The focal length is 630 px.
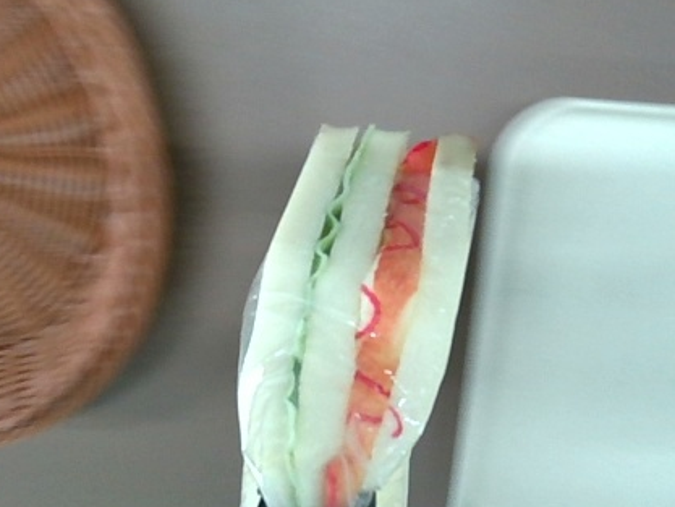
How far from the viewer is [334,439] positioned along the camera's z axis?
0.143 metres

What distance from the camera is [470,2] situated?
29.1cm

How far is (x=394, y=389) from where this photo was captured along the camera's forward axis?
0.488 ft

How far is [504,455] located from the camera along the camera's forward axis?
0.353 m

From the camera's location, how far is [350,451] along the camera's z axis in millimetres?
143

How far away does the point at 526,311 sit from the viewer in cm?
32.7

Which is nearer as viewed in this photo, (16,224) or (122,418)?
(16,224)

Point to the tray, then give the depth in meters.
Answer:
(674, 339), 0.324 meters

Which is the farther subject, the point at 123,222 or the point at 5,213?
the point at 5,213

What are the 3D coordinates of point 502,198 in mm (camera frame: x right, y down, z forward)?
(82, -27, 310)

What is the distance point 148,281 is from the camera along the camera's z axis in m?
0.282

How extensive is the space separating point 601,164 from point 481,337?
0.107 metres

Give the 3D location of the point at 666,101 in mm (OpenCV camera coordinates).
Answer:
(155, -72, 293)

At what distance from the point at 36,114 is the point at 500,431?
0.958 feet

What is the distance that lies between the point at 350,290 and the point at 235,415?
0.234m

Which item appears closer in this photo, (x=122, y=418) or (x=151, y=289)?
(x=151, y=289)

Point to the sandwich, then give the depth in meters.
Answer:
(358, 339), 0.152 meters

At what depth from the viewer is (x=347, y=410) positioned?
5.73 inches

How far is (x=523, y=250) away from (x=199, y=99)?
0.581 feet
